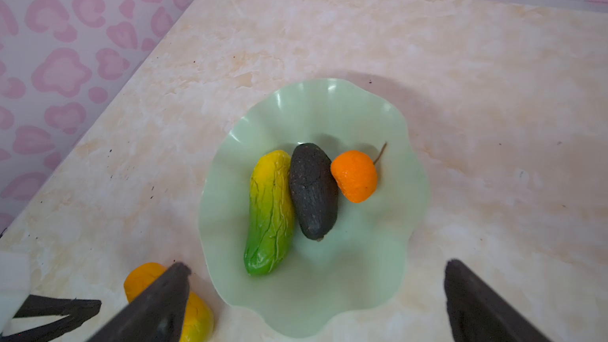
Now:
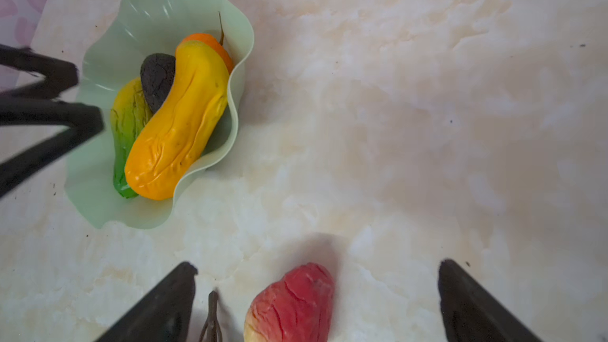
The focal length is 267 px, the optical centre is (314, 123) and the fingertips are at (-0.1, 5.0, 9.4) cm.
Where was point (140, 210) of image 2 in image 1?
[270, 306]
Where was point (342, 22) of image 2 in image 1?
[495, 201]
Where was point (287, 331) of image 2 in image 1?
out of view
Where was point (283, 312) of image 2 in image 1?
out of view
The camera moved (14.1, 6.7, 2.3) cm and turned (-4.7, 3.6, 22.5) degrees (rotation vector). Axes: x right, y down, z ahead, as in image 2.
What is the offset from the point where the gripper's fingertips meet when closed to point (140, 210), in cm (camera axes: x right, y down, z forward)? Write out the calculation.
Same point in image 1: (270, 306)
Lens distortion: small
Corrected for the turn = (270, 306) rotated by (4.7, -3.6, -22.5) degrees = (322, 282)
Shift in x = 322 - 140 = 182 px
Pixels from centre = 322 - 314 = 8 px
Depth = (focal length × move right - pixels from centre × move ahead) / shift = (267 × 14.1 - 8 × 2.3) / 182 = (3764.7 - 18.4) / 182 = 3746.3 / 182 = 20.6 cm
Right of the camera ≈ -13.5 cm
Down from the camera ≈ 6.2 cm
From the fingertips = (right, down, depth) - fingertips = (-13.5, 6.2, 20.6) - (-0.1, 5.0, 9.4) = (-13.4, 1.2, 11.2) cm
Between the fingers? no
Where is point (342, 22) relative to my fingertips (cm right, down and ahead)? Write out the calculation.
Same point in image 1: (495, 201)
Lens distortion: small
Corrected for the turn = (495, 201) rotated by (4.7, -3.6, -22.5) degrees = (481, 108)
Shift in x = 481 - 342 = 139 px
Pixels from centre = 481 - 314 = 167 px
Depth = (focal length × move right - pixels from centre × move ahead) / shift = (267 × 14.1 - 167 × 2.3) / 139 = (3764.7 - 384.1) / 139 = 3380.6 / 139 = 24.3 cm
Right of the camera ≈ 2.6 cm
Down from the camera ≈ -8.7 cm
From the fingertips = (right, down, depth) - fingertips = (2.6, -8.7, 24.3) - (-0.1, 5.0, 9.4) = (2.7, -13.7, 14.9) cm
Between the fingers? no
